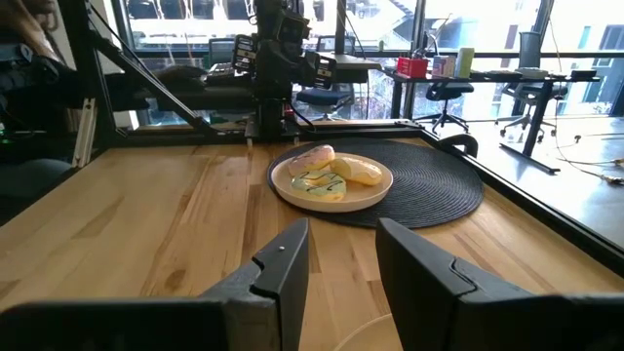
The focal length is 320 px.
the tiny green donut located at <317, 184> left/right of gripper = left
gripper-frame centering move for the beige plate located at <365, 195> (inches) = right: 2.3, down: 5.4
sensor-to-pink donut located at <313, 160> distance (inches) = 19.8
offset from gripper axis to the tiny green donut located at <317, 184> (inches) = left: 0.5, down: 4.7
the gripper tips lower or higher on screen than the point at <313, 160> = lower
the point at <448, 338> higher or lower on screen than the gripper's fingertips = lower
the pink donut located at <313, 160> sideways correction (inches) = left: 0.7
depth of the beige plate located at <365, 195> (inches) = 18.6
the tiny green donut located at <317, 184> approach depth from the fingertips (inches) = 13.2
